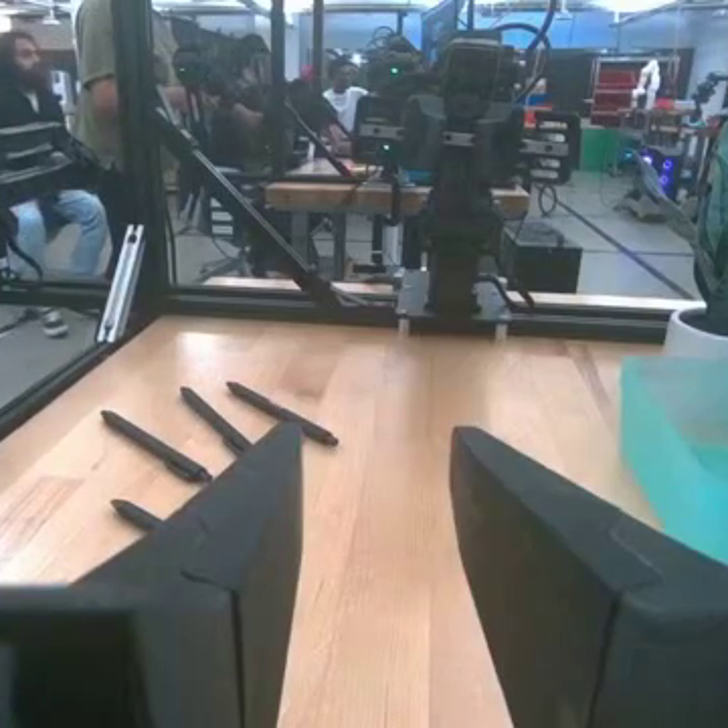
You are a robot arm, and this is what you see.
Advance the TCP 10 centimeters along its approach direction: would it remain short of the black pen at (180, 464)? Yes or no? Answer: Yes
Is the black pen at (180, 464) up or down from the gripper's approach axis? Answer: You'd move down.
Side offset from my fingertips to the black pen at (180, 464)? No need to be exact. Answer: I'd say 0.10 meters to the left.
